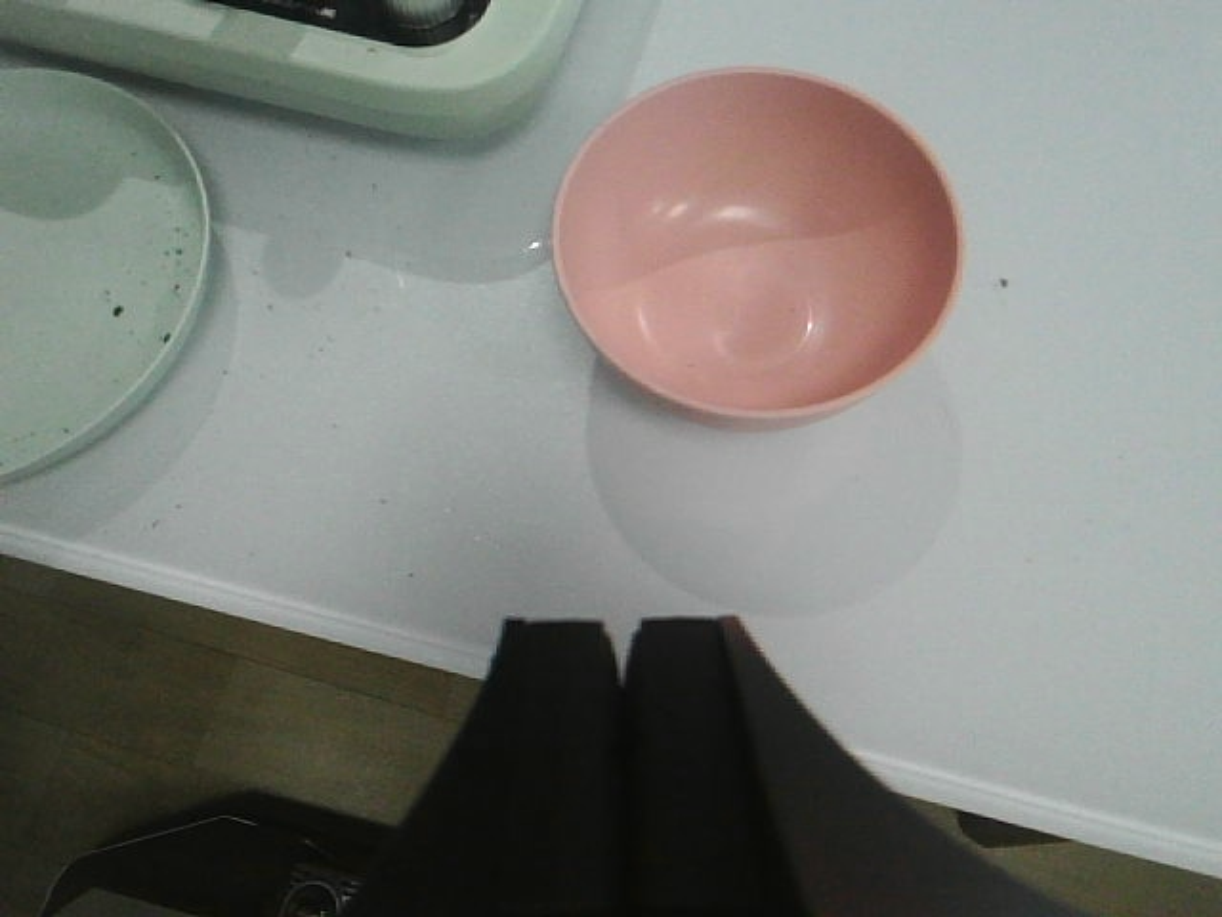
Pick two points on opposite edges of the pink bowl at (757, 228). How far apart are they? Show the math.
Actual size ≈ 13.4 cm
Edge pixels: (554, 245), (959, 245)
Size in pixels = 959 - 554 = 405 px
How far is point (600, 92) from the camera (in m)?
0.408
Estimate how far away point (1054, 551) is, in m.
0.330
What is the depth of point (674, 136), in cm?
33.9
